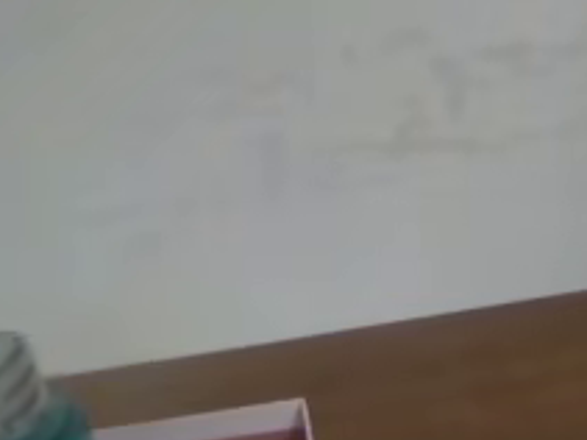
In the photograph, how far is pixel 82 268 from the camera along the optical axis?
66.9cm

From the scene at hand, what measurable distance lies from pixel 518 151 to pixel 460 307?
126mm

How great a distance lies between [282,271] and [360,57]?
16.9cm

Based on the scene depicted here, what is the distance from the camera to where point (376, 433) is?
1.855 ft

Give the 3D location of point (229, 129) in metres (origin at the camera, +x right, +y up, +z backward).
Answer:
(-0.046, 0.065, -0.637)

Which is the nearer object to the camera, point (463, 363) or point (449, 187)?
point (463, 363)

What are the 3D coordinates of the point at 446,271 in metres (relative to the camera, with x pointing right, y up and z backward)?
(0.112, -0.037, -0.685)

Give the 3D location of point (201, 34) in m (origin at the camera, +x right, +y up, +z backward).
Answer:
(-0.064, 0.128, -0.611)

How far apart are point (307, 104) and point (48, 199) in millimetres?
199

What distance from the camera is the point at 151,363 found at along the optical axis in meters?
0.692

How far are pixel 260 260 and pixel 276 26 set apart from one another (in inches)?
6.84

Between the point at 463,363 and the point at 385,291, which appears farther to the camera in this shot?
the point at 385,291

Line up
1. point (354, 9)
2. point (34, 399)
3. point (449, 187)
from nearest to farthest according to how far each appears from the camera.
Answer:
point (34, 399), point (354, 9), point (449, 187)

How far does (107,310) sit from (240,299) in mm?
101

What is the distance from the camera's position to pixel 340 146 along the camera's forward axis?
2.118 ft

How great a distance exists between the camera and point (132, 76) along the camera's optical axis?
2.032 ft

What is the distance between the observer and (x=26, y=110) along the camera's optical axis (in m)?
0.623

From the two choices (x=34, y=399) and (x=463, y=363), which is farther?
(x=463, y=363)

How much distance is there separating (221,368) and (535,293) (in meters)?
0.240

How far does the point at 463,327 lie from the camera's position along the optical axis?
668 mm

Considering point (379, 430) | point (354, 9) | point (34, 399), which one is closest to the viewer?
point (34, 399)

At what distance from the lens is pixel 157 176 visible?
0.647 metres

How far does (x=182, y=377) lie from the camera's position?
665mm
